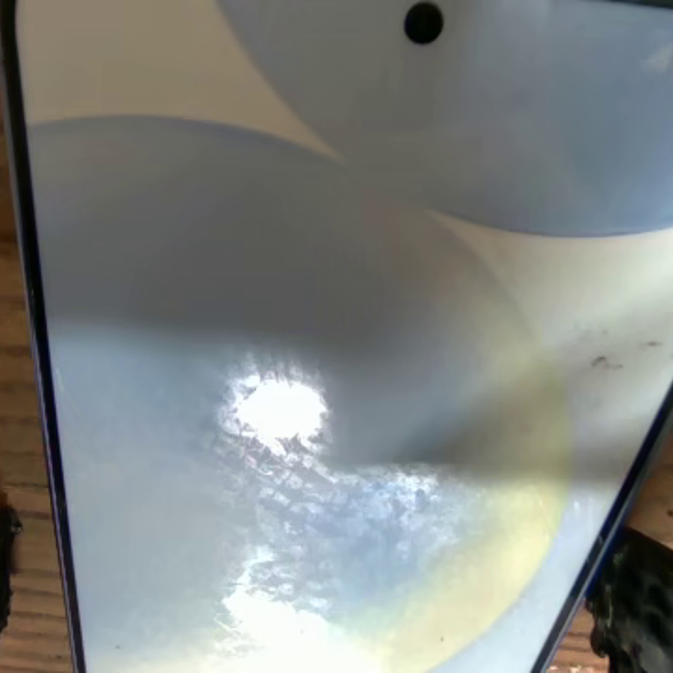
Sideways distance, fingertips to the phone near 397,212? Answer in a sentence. The lateral shift required before the jaws line up with the phone near 397,212 is 0.4 in to the right.
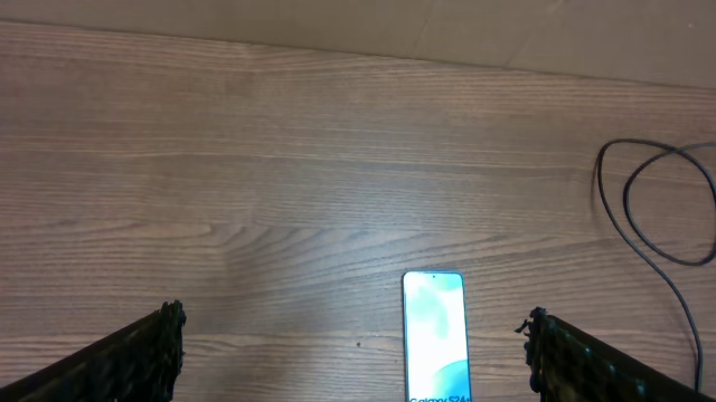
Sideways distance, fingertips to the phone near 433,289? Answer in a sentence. The lateral shift required before the jaws line up with the phone near 433,289 is 3.5 in to the right.
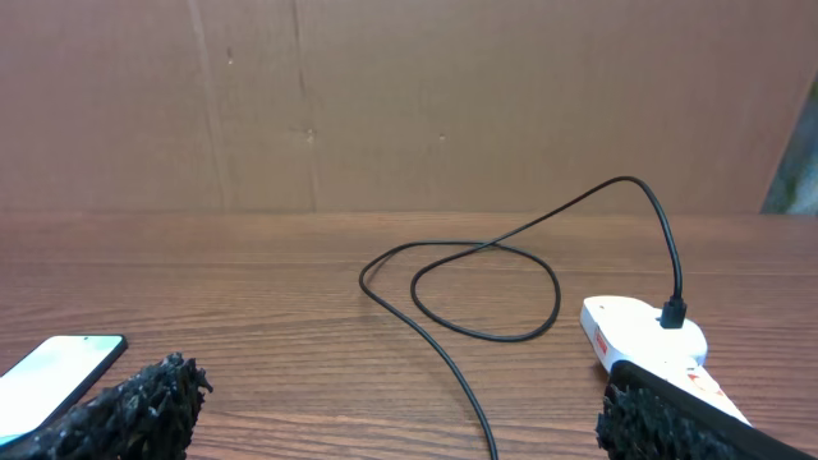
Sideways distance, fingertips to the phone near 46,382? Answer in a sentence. The lateral shift required before the jaws line up with the phone near 46,382 is 11.3 in to the left.
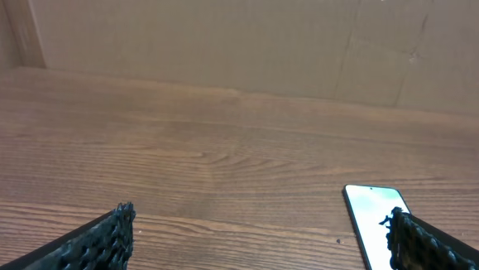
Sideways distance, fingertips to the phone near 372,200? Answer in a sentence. The lateral shift required before the jaws line up with the phone near 372,200 is 5.5 in to the right.
